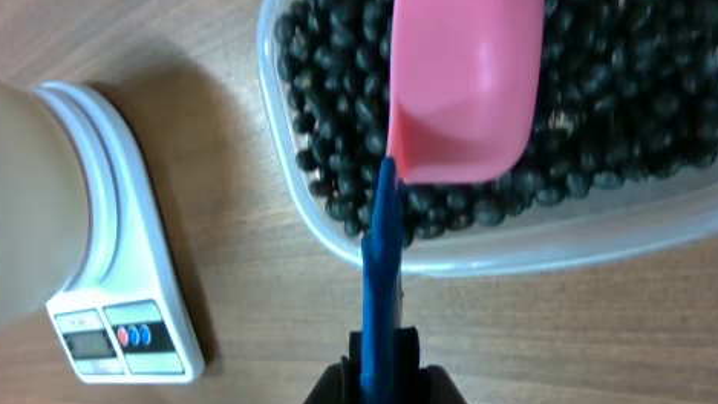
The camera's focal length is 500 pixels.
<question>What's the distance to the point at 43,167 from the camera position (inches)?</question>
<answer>Its depth is about 11.1 inches.</answer>
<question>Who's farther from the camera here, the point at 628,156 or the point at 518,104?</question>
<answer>My answer is the point at 628,156.</answer>
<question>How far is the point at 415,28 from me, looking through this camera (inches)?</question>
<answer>About 4.9 inches.</answer>
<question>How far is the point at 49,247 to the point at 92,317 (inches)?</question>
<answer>Approximately 4.2 inches.</answer>
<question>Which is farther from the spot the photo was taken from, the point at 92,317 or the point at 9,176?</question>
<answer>The farther one is the point at 92,317.</answer>
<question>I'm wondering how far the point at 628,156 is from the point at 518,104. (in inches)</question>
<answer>Best guess: 1.9 inches.</answer>
